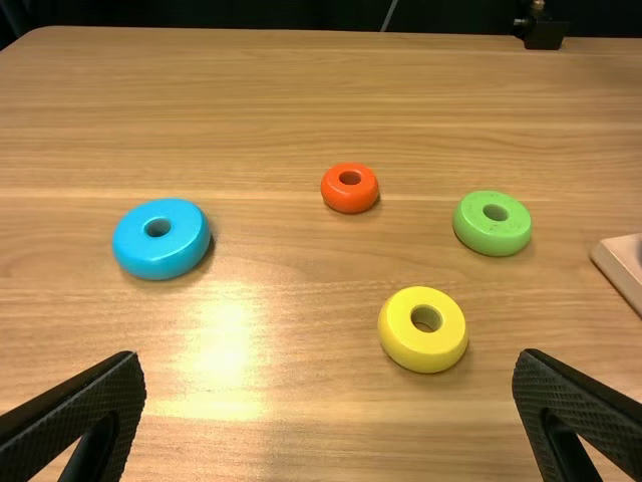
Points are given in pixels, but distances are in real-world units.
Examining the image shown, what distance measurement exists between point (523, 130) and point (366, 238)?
0.722 feet

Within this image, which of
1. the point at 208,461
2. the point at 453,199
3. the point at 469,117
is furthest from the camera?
the point at 469,117

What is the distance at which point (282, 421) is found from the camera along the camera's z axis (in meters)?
0.191

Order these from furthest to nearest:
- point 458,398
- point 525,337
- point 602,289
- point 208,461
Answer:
point 602,289 > point 525,337 > point 458,398 > point 208,461

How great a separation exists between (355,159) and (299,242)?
0.356 feet

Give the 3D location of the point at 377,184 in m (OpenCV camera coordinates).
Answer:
(0.040, -0.041, 0.293)

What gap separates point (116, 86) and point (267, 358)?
0.368m

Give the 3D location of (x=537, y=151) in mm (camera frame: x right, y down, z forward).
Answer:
(194, -80, 356)

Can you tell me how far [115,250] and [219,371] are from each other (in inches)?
3.98

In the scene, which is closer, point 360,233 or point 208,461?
point 208,461

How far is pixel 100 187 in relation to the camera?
30.9 centimetres

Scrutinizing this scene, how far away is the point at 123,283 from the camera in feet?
0.806

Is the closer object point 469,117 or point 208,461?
point 208,461

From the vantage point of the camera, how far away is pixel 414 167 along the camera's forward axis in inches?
13.19

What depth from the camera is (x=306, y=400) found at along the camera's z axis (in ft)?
0.652

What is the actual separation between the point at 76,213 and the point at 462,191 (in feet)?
0.972

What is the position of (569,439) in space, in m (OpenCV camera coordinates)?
(0.042, 0.034, 0.066)

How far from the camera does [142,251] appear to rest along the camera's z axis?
237 millimetres

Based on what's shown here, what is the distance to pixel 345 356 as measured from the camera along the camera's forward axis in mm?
216

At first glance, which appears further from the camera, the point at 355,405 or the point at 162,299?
the point at 162,299

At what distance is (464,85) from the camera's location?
440 mm

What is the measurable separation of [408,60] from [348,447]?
448 millimetres

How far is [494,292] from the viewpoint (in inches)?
9.72
